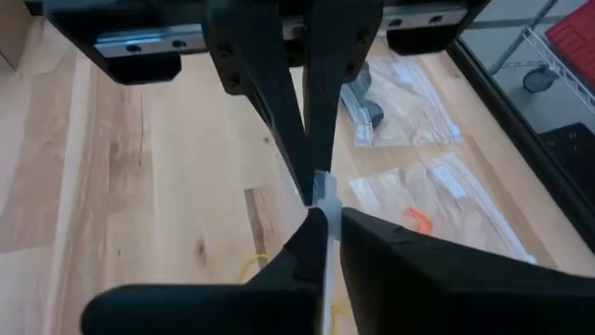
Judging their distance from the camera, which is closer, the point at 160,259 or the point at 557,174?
the point at 160,259

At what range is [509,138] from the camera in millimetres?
402

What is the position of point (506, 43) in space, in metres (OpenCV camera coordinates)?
(1.232, -0.753, 1.771)

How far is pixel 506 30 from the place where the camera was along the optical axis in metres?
1.85

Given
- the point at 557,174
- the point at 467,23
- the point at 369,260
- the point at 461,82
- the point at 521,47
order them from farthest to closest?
1. the point at 521,47
2. the point at 461,82
3. the point at 557,174
4. the point at 467,23
5. the point at 369,260

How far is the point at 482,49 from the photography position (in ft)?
5.63

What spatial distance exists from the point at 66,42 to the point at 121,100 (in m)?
0.14

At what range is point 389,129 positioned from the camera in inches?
15.04

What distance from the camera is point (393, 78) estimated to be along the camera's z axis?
431mm

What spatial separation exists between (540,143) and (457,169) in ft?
0.40

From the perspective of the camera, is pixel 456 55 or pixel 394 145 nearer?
pixel 394 145

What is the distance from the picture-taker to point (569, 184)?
13.94 inches

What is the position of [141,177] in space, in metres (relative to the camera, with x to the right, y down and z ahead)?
(-0.166, 0.008, 0.315)

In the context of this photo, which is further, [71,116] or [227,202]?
[71,116]

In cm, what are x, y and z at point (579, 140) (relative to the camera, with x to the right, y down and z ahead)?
(58.9, -6.1, 62.6)

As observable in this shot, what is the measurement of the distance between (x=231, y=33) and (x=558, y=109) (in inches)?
76.06

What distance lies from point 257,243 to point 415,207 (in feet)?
0.58

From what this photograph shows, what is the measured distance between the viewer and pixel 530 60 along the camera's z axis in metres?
1.40

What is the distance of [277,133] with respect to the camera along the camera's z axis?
12.1 cm

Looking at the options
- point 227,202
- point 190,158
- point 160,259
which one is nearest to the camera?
point 160,259

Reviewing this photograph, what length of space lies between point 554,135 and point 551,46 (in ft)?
2.45

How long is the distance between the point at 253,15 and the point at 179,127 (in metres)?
0.27

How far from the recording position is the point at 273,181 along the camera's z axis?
0.33 metres
